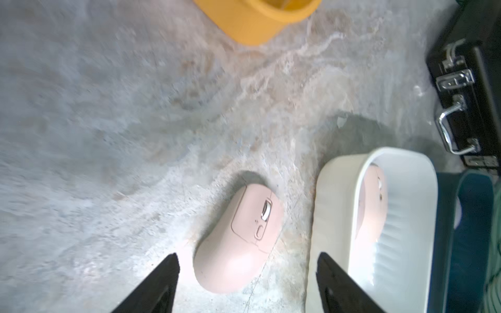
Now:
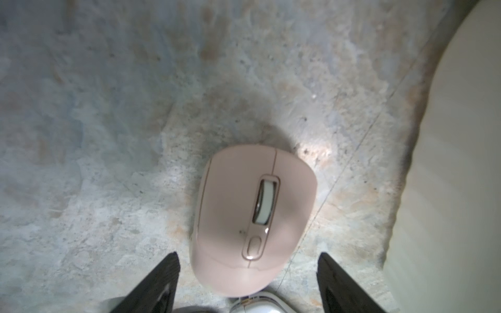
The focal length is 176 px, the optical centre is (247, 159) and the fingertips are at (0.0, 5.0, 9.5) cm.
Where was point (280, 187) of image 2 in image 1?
[271, 206]
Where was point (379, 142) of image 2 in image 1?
[301, 207]
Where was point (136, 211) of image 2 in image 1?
[176, 212]
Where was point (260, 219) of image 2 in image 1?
[263, 217]
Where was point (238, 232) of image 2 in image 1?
[254, 220]
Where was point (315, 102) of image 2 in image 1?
[281, 180]
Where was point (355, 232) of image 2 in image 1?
[291, 267]
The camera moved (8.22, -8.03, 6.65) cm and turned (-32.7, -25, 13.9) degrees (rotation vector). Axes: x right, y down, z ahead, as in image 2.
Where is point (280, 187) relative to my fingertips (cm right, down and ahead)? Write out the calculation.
Same point in image 1: (271, 206)
Lens distortion: small
Corrected for the turn = (271, 206) rotated by (32.7, 25, -13.9) degrees = (364, 81)
Parallax in y = 81 - 187 = -106 px
Pixels from centre = 81 - 159 = -78 px
Depth = (focal length * move down - pixels from centre * move ahead) / parallax = (176 * (-8.03) - (-78) * 6.65) / (-106) = (-1413.28 - (-518.7)) / (-106) = -894.58 / (-106) = 8.4 cm
Right of the camera = (x - centre x) * depth / focal length = (280 - 247) * 8.4 / 176 = 1.6 cm
Down from the camera = (y - centre y) * depth / focal length = (187 - 159) * 8.4 / 176 = 1.3 cm
From the fingertips = (right, down, depth) - fingertips = (1.6, 1.3, 8.4) - (0.0, 5.0, 9.5) = (1.6, -3.7, -1.1) cm
Between the fingers? no
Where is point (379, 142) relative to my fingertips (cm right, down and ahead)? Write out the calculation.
Same point in image 1: (301, 207)
Lens distortion: small, but non-square pixels can throw off triangulation
Depth by eye ~ 9.8 cm
Right of the camera = (x - centre x) * depth / focal length = (379 - 247) * 9.8 / 176 = 7.4 cm
Down from the camera = (y - centre y) * depth / focal length = (142 - 159) * 9.8 / 176 = -0.9 cm
From the fingertips = (right, down, depth) - fingertips = (7.4, -0.9, 9.8) - (0.0, 5.0, 9.5) = (7.4, -5.9, 0.3) cm
Between the fingers? no
